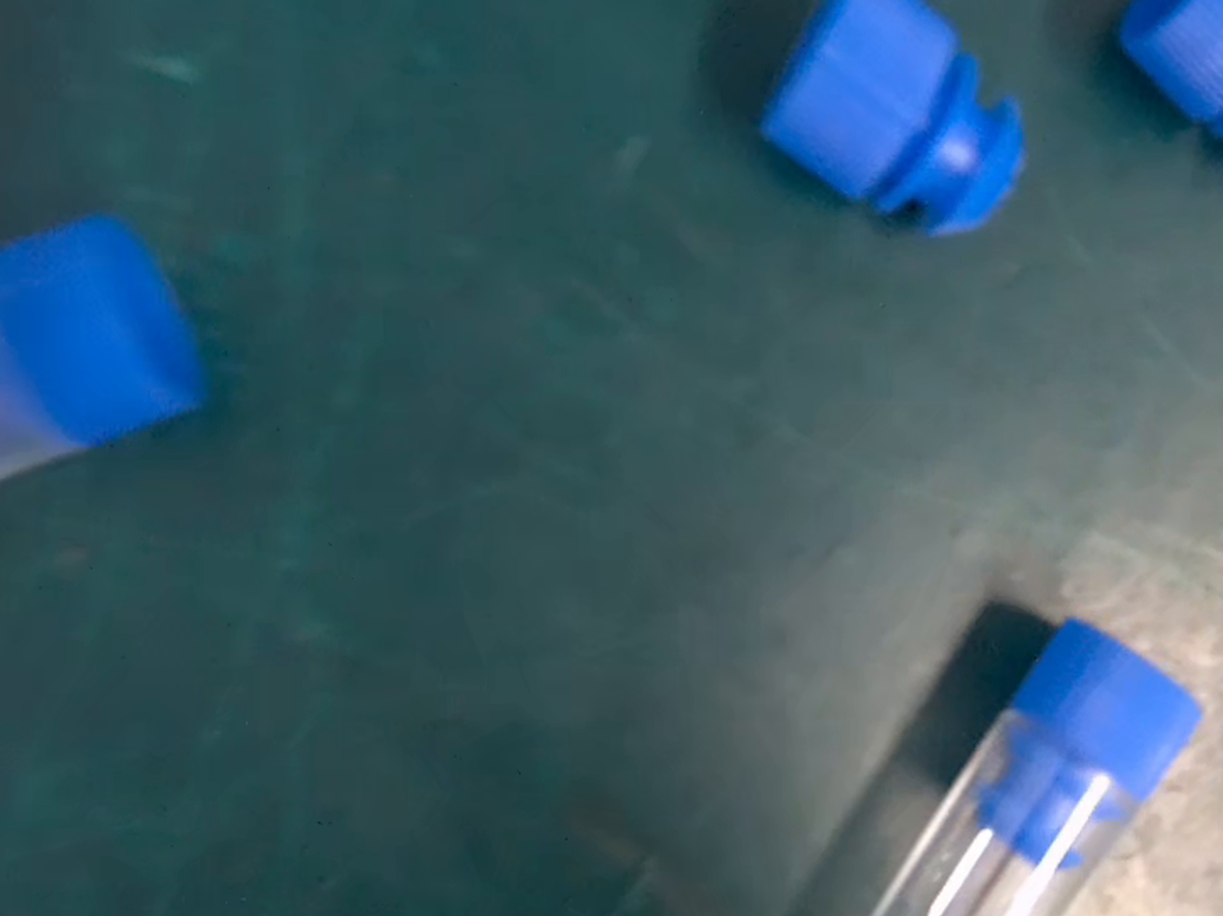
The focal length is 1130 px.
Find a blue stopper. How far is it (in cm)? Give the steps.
Pixel: (881, 120)
Edge pixels: (803, 38), (1008, 188)
Span in pixels = sqrt((1008 - 803)**2 + (188 - 38)**2) = 254 px
Physical span ~ 2.2 cm
Depth = focal length * physical span / span in pixels = 1130 * 2.2 / 254 = 9.8 cm
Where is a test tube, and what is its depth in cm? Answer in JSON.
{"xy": [29, 352], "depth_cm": 9.3}
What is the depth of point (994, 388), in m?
0.11
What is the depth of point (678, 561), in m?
0.11
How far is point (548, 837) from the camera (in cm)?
10.9
